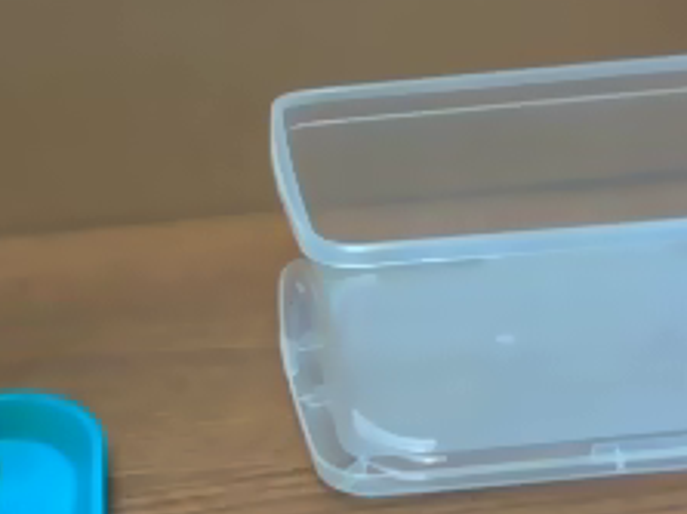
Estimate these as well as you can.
Which is closer to the camera if you compare the spot at pixel 303,47 and the spot at pixel 405,389?
A: the spot at pixel 405,389
B: the spot at pixel 303,47
Answer: A
What's the depth of the spot at pixel 352,404 in this frame?
A: 0.645 m
B: 0.399 m
Answer: B
Quick one: depth of the spot at pixel 272,340?
A: 0.269 m
B: 0.946 m
C: 0.143 m
D: 0.504 m
Answer: D
What's the distance to the spot at pixel 337,32 from the camera position?
A: 1.101 m
B: 0.605 m
Answer: B
How far into the scene is the spot at pixel 75,263, counting from the camera?
A: 1.021 m
B: 0.588 m
Answer: B
what depth is the spot at pixel 516,47 at
A: 0.350 m
B: 0.628 m
Answer: B
Please determine how far apart the spot at pixel 75,263 and the spot at pixel 516,47 are.
A: 2.587 m
B: 1.259 m
C: 0.613 m
D: 0.298 m
Answer: D
